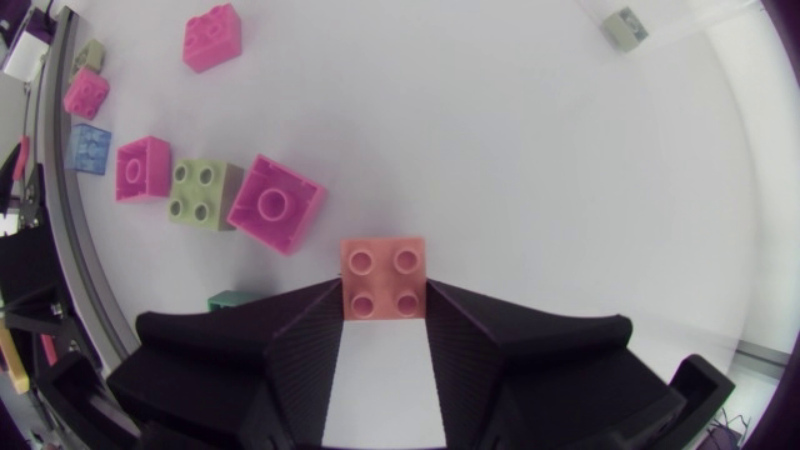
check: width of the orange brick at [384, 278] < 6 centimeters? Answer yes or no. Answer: yes
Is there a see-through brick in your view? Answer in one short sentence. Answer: Yes, there is a translucent blue brick on the left.
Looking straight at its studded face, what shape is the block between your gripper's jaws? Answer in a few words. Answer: Roughly square.
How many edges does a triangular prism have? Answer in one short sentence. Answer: A triangular prism has nine edges.
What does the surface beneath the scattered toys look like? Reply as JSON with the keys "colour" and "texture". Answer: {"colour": "white", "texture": "smooth"}
